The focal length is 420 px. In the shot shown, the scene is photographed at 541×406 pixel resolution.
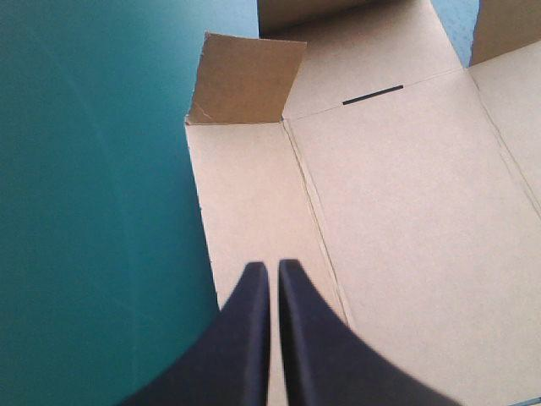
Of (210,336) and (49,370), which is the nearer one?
(210,336)

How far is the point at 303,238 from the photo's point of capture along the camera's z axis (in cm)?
36.6

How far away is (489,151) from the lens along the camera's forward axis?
1.211ft

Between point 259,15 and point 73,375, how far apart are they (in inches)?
14.09

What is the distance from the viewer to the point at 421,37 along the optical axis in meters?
0.419

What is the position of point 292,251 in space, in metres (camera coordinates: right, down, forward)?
(0.022, 0.061, 0.363)

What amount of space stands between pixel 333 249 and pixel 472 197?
0.126 metres

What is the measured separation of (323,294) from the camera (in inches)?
13.68

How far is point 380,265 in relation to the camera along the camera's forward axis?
349mm

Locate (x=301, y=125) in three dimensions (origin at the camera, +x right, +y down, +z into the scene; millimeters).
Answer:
(33, -55, 403)

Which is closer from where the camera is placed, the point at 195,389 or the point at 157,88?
the point at 195,389

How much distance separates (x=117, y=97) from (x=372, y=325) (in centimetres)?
33.5

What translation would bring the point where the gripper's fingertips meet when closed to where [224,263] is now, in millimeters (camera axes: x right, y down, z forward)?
(-37, 37, 230)

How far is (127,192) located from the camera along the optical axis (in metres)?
0.405

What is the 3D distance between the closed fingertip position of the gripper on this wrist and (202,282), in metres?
0.258

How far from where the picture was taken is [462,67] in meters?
0.401

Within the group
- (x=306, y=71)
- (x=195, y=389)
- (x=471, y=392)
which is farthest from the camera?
(x=306, y=71)

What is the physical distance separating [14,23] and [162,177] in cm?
28.6

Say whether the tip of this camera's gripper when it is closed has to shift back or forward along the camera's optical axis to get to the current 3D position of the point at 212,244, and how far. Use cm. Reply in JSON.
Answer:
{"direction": "forward", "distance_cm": 23.1}

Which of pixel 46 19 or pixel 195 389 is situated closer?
pixel 195 389

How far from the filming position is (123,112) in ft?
1.434

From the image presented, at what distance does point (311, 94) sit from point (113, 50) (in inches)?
8.98

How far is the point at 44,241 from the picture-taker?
0.399m

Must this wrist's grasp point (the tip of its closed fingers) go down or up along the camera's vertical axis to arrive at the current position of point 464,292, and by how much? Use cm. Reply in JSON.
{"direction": "down", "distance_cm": 5.6}

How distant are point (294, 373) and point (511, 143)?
1.208 ft

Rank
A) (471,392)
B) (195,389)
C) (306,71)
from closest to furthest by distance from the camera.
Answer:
1. (195,389)
2. (471,392)
3. (306,71)

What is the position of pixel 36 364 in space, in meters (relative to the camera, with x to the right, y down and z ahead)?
(-0.196, 0.156, 0.360)
